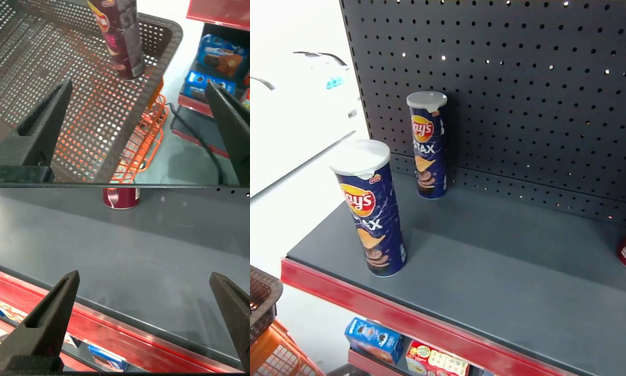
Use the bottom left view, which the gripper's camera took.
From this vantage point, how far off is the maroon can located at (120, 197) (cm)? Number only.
27.6
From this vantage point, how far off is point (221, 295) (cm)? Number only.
10.4
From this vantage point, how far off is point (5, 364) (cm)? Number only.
5.9
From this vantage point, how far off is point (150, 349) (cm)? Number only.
15.3
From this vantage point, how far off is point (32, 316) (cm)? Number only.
8.2
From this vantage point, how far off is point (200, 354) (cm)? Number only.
14.1
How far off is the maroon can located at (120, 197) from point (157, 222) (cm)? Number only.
7.5
